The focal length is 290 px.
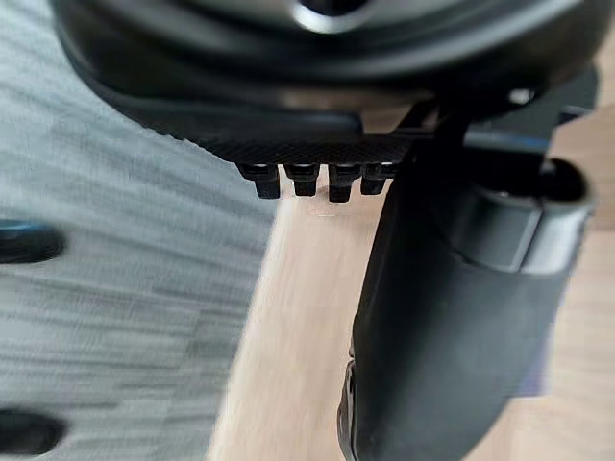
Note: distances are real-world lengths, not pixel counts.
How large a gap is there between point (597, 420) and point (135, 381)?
2.603 feet

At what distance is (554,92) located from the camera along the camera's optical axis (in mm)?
50

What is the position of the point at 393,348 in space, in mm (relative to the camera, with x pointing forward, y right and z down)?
(62, 16, 23)

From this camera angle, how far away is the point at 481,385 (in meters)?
0.059

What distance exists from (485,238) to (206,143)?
0.064m

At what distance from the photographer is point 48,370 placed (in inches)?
18.74

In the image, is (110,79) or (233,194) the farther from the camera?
(233,194)

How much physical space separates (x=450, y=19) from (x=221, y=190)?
0.664 metres

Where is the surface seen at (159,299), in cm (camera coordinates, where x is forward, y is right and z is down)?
(58.0, -32.5, 11.1)

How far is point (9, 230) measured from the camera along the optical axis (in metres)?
0.448

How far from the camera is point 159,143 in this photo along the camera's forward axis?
57.7 cm

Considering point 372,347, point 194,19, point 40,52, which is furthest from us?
point 40,52

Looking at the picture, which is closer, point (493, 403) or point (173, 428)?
point (493, 403)

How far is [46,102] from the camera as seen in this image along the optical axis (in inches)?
18.71

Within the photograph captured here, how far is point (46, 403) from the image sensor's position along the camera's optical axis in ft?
1.548

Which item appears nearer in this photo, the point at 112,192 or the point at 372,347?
the point at 372,347

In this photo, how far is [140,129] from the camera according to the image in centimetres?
56.1

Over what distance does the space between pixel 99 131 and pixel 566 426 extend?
94.4cm

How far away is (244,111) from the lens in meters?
0.054

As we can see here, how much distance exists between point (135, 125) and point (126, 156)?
64 millimetres

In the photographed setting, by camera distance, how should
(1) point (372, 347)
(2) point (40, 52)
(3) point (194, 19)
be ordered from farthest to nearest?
(2) point (40, 52)
(1) point (372, 347)
(3) point (194, 19)

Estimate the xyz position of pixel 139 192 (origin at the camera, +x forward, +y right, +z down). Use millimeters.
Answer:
(558, -352, -101)

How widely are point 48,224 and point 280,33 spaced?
62.9cm
